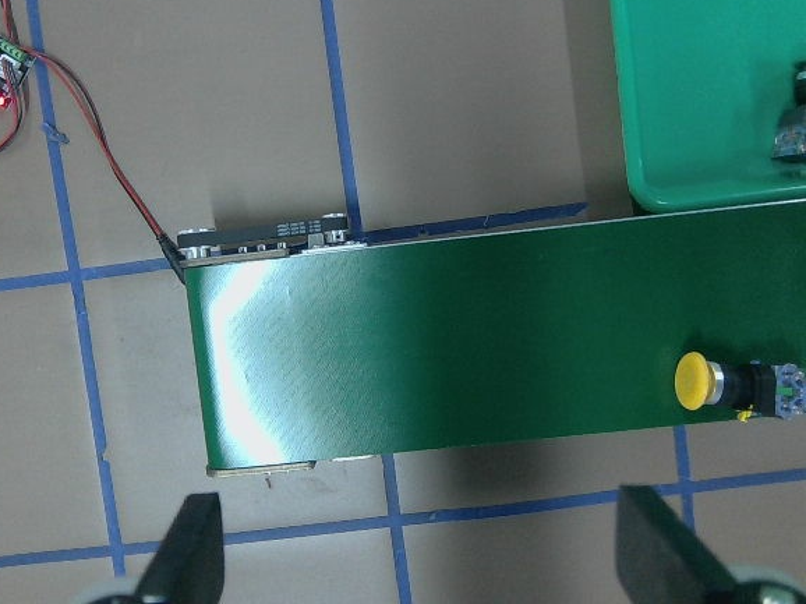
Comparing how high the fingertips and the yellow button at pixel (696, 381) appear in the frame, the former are lower.
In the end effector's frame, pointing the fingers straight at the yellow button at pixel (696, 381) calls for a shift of 8.2 inches right and 1.8 inches down.
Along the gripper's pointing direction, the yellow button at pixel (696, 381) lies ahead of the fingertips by 10.6 inches.
